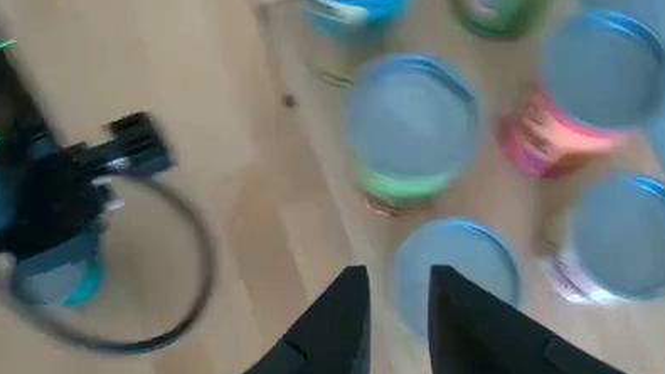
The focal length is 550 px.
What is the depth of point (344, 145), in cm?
33.8
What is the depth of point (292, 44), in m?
0.355
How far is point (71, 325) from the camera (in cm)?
46.3
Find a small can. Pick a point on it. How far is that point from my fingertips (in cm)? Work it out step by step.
Where the fingertips would meet: pixel (391, 300), depth ≈ 10.9 cm
Small can: pixel (413, 112), depth ≈ 26.3 cm
Forward = object depth − fingertip depth = 26.3 − 10.9 = 15.4 cm
Right of the fingertips ≈ 2.5 cm
Down from the fingertips ≈ -6.4 cm
Distance = √(forward² + right² + down²) = √(15.4² + 2.5² + (-6.4)²) = 16.9 cm
